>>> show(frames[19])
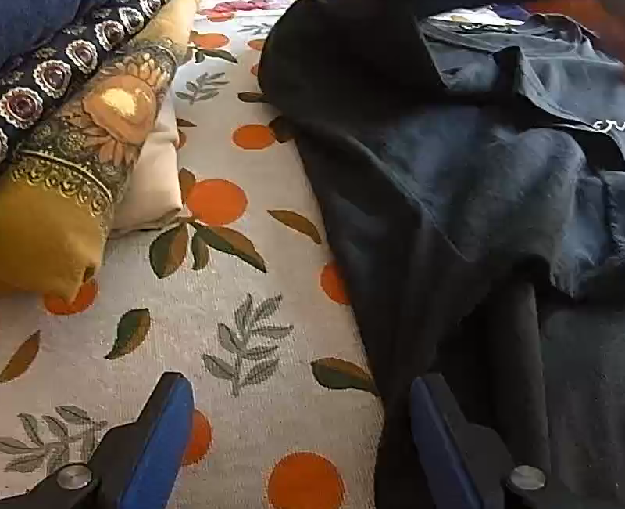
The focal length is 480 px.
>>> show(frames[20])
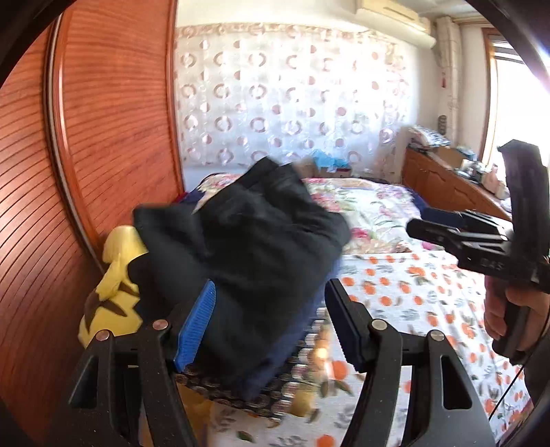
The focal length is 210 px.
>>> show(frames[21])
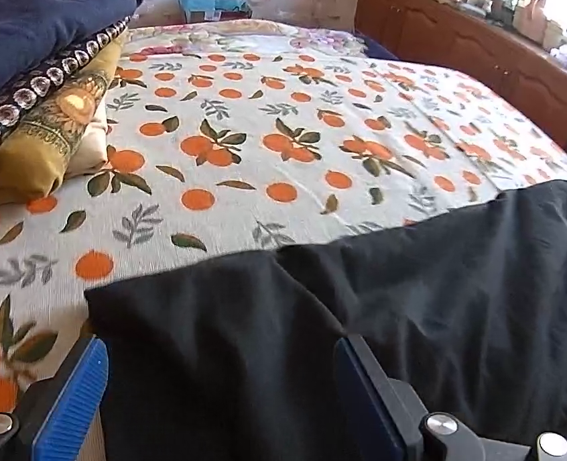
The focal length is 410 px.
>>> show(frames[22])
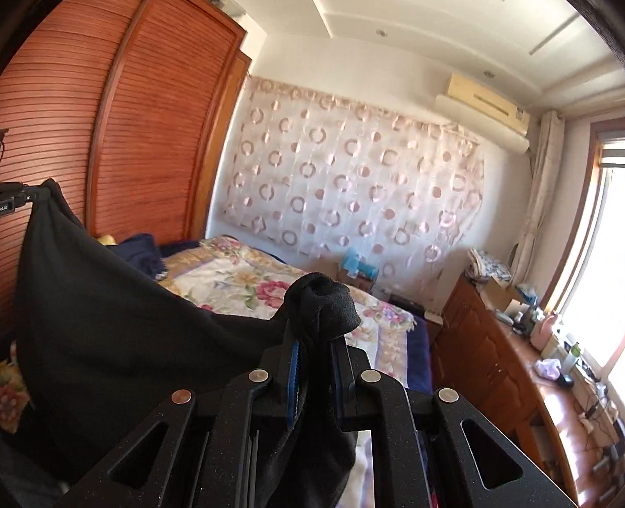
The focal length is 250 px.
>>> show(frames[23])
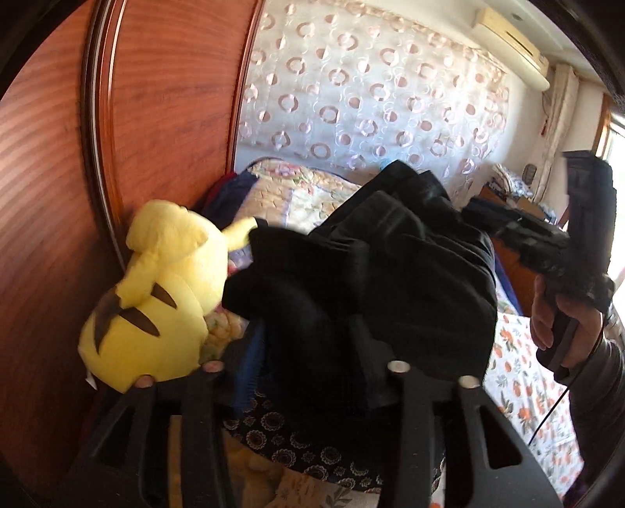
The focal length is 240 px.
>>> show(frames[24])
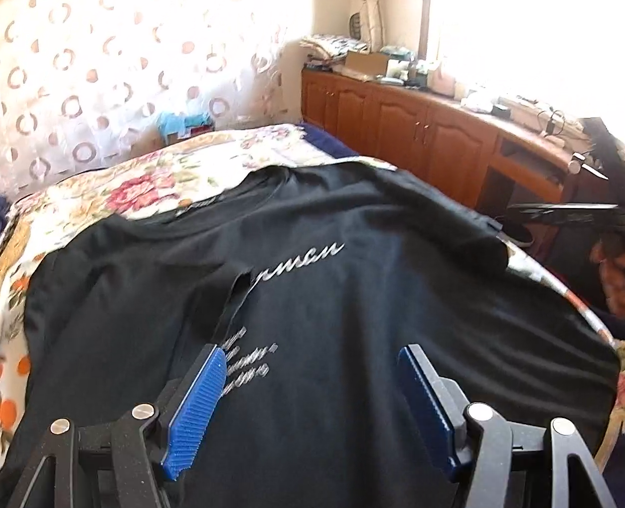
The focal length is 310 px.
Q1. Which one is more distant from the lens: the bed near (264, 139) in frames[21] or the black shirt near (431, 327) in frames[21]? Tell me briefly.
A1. Looks like the bed.

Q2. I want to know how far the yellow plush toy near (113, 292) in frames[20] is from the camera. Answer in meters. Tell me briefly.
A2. I'd say 0.311 m.

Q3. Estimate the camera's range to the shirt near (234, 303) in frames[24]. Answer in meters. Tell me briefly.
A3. About 0.221 m from the camera.

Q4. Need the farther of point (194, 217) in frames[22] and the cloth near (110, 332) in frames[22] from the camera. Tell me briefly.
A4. Point (194, 217) in frames[22], it's more distant.

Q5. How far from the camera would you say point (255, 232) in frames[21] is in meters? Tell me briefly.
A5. Depth: 0.229 m.

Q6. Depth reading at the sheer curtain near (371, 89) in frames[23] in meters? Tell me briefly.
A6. That's 1.365 m.

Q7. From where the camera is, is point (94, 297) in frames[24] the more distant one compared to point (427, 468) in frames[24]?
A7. yes

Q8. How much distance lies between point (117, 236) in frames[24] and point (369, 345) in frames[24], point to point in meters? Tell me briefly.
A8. Close to 0.257 m.

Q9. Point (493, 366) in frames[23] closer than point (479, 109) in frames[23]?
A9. yes

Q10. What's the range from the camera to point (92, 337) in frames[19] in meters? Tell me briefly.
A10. It's about 0.138 m away.

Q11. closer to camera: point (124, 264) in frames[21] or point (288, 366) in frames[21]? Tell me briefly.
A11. Looks like point (288, 366) in frames[21].

